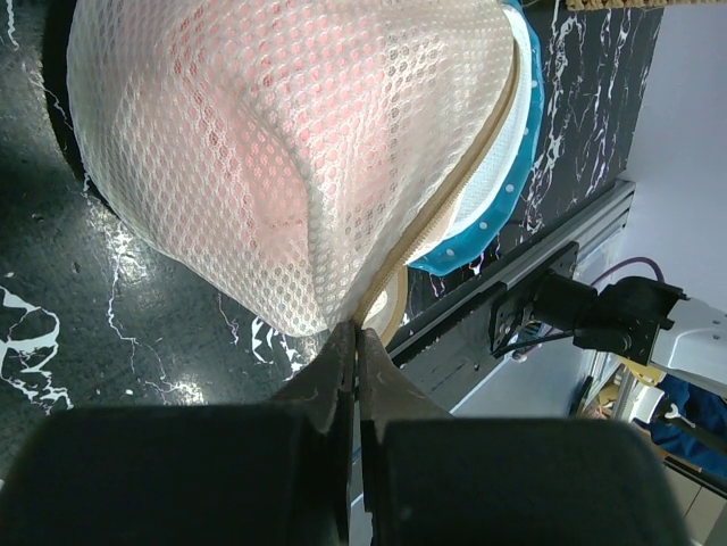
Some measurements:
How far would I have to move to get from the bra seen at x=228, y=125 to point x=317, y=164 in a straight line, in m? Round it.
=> It comes to 0.03 m.
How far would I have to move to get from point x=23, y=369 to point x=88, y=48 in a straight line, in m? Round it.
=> It comes to 0.14 m.
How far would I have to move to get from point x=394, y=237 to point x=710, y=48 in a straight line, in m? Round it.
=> It comes to 0.67 m.
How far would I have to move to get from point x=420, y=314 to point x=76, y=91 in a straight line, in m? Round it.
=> It comes to 0.31 m.
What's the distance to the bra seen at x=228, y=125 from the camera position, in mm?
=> Maybe 133 mm.
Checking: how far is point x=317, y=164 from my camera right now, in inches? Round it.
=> Point x=317, y=164 sits about 5 in away.
